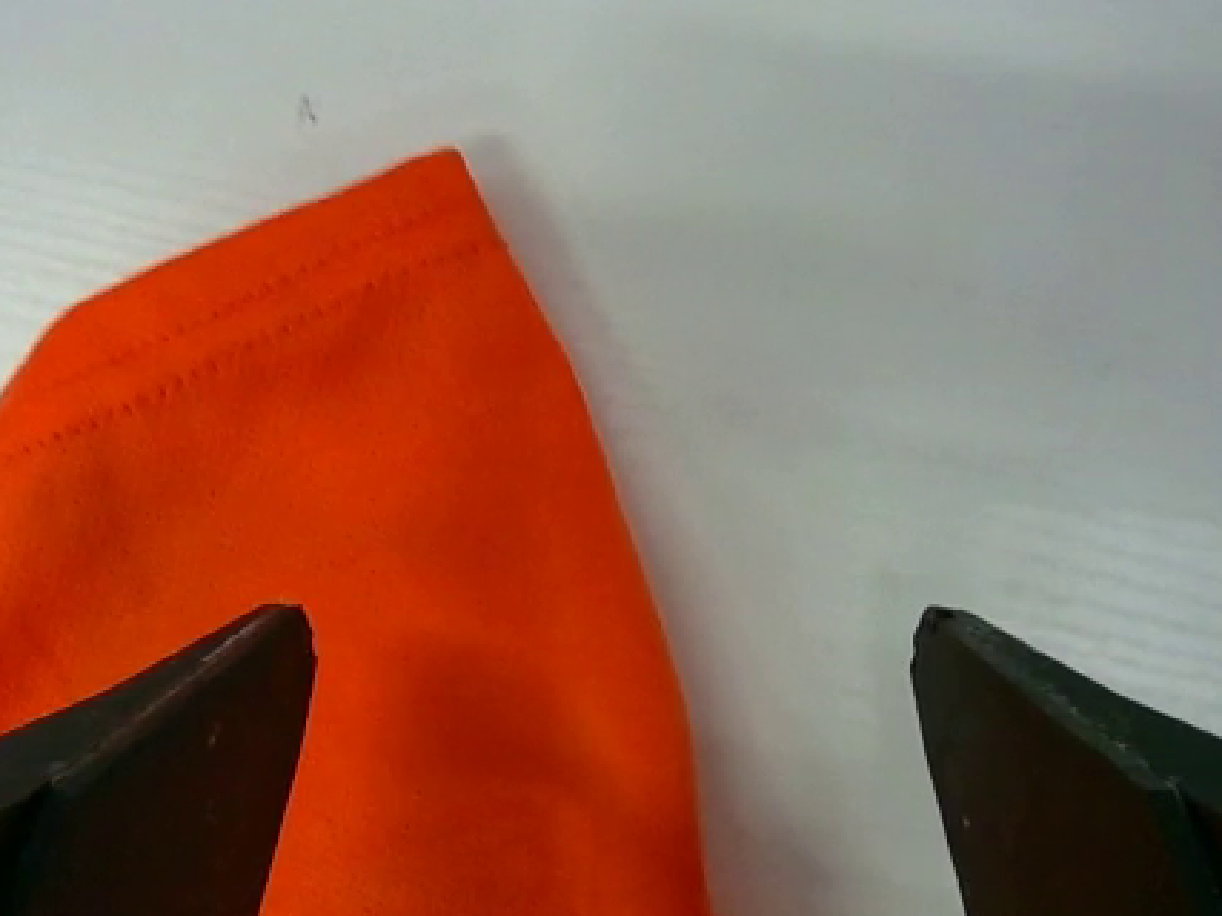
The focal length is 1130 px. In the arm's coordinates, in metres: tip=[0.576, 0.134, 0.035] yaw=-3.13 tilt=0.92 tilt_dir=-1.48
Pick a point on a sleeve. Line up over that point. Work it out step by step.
Sleeve: pixel (359, 536)
Where the gripper would land: (623, 620)
Error right in the picture ≈ -0.041 m
Error up in the picture ≈ 0.012 m
Picture right, in the arm's axes = (cos(yaw), sin(yaw)) = (cos(-3.13), sin(-3.13)) = (-1.000, -0.012)
Picture up, in the arm's axes = (-sin(yaw), cos(yaw)) = (0.012, -1.000)
Move = error right · picture right + error up · picture up = -0.041 · (-1.000, -0.012) + 0.012 · (0.012, -1.000) = (0.041, -0.012) m
Target = tip + move = (0.576, 0.134) + (0.041, -0.012) = (0.617, 0.122) m
Length of the move = √(0.041² + (-0.012)²) = 0.043 m
Already lined up (within 0.02 m)? 0.043 ≥ 0.02, so no
